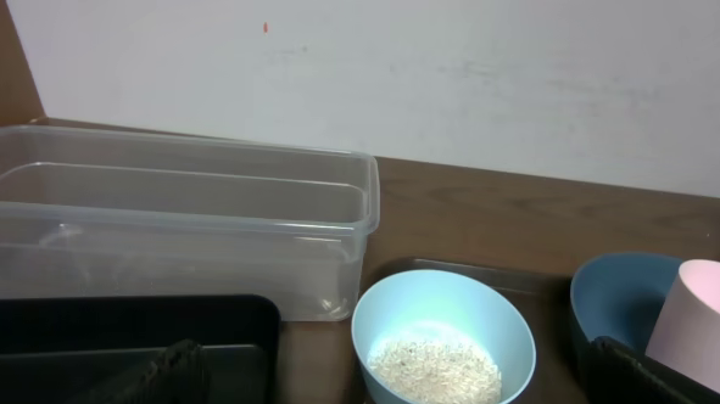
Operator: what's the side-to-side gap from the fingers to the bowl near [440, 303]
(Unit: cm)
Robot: 3.8 to the right
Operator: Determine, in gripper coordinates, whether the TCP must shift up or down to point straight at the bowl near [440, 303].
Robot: down
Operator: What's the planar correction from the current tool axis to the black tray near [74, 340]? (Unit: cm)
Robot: 21.1 to the left / 11.4 down
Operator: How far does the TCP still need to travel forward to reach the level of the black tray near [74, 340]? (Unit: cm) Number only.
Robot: 12.7
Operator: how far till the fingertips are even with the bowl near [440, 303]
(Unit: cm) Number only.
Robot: 18.0
